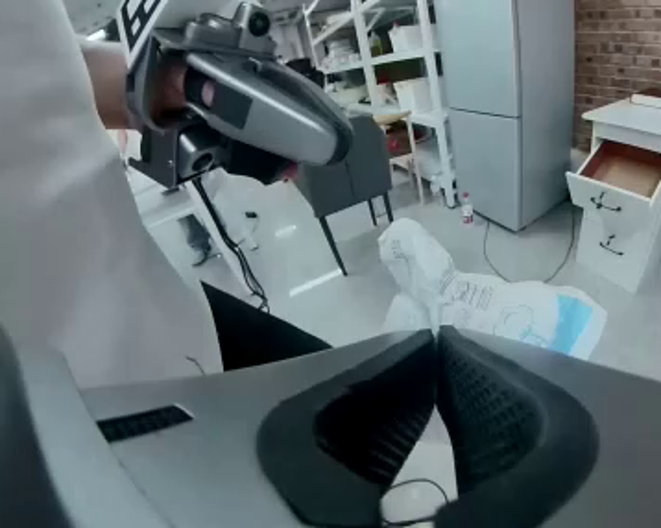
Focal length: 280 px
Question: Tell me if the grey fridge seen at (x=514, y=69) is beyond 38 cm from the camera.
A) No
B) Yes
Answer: B) Yes

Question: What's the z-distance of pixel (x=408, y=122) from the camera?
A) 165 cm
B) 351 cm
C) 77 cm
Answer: A) 165 cm

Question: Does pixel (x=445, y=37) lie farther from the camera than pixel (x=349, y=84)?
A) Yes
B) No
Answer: B) No

